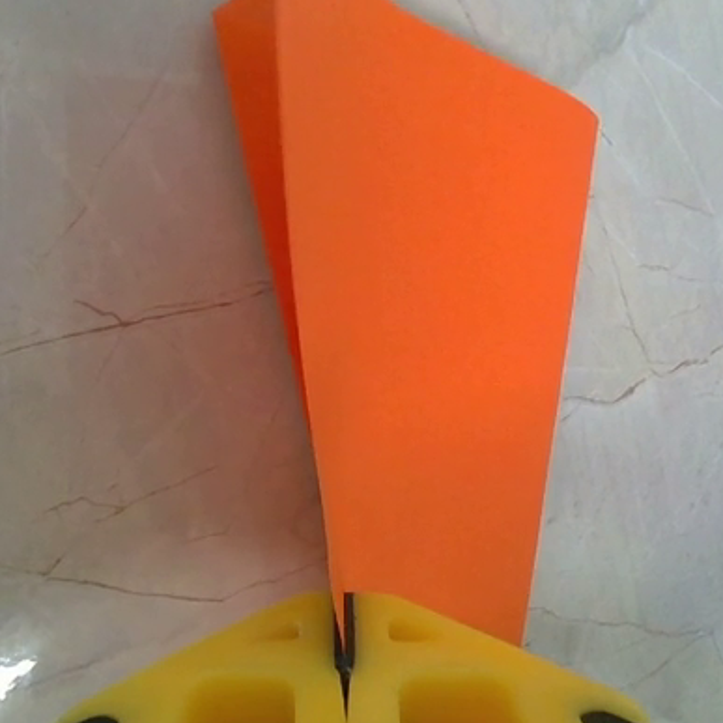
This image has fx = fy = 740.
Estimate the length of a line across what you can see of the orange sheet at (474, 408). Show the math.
True size: about 13.5 cm
Edges: (391, 2), (521, 632)
Size in the image = sqrt((521 - 391)^2 + (632 - 2)^2) = 643 px
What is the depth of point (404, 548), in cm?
13.7
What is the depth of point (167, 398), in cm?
11.8
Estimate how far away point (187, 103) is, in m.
0.114
